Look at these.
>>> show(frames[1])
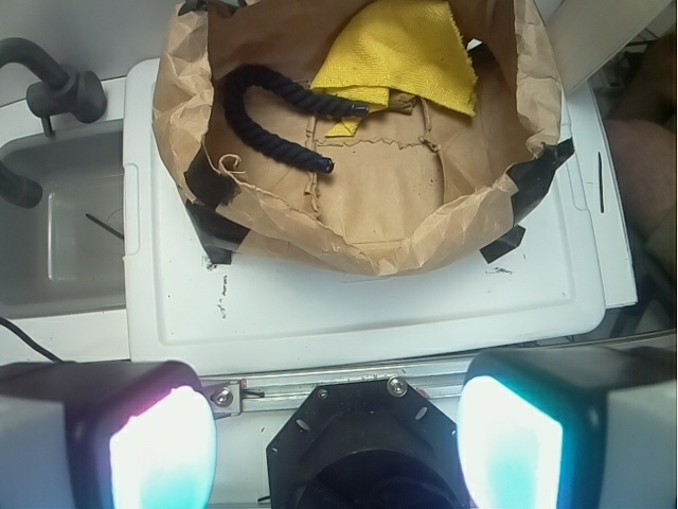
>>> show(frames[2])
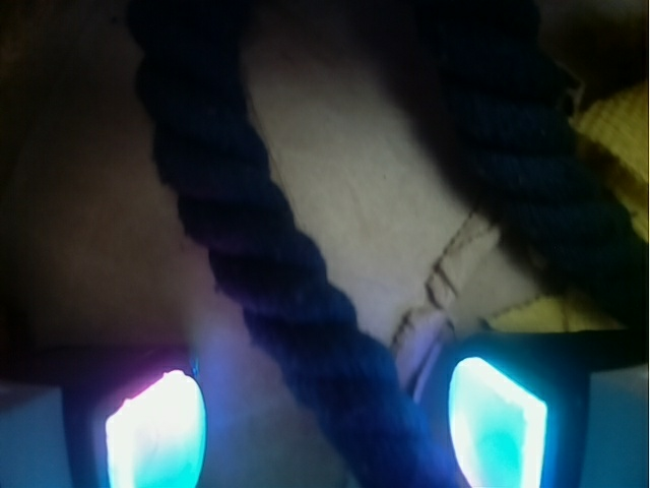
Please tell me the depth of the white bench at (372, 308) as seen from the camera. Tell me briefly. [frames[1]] About 29.4 cm.
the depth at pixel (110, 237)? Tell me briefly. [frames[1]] Approximately 33.2 cm.
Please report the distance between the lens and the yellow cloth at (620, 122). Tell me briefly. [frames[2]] Somewhere near 5.6 cm.
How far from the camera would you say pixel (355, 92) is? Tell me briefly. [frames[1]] Roughly 28.9 cm from the viewpoint.
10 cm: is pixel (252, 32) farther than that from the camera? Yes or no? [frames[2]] no
